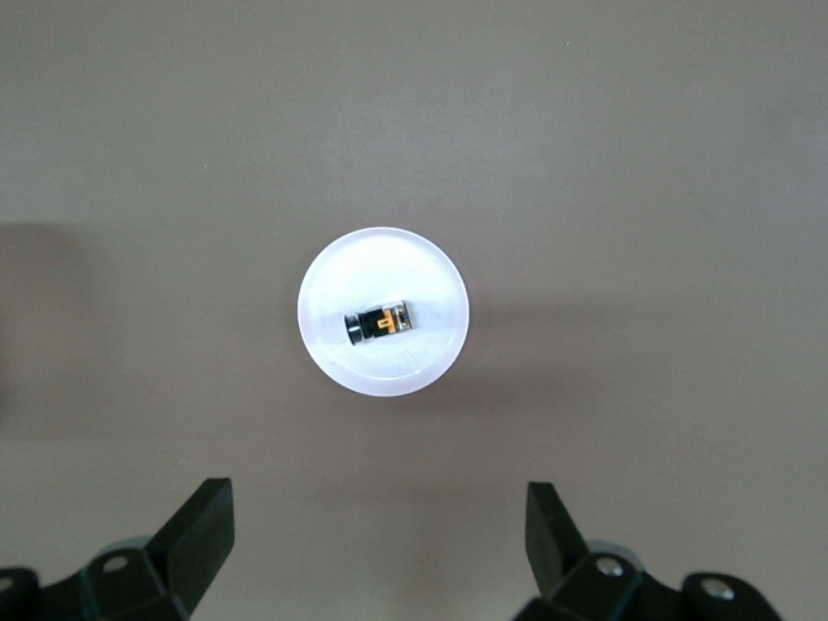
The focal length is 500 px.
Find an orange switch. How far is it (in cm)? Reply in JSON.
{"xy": [378, 324], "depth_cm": 52.0}
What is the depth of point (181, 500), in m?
0.611
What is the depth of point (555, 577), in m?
0.118
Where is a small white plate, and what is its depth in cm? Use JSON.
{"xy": [383, 375], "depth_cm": 56.7}
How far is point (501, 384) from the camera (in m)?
0.565
